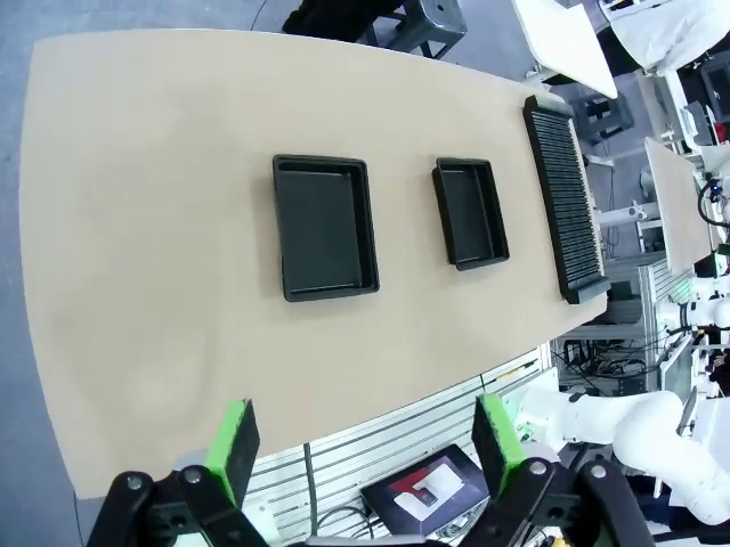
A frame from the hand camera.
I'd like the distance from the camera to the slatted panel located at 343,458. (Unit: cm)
Looks like 70.2 cm.

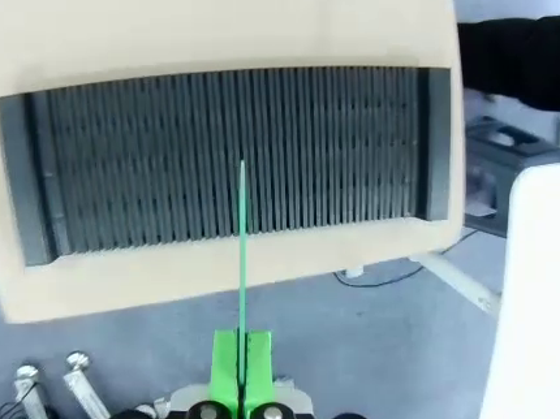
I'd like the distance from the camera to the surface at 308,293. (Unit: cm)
Looks like 160.7 cm.

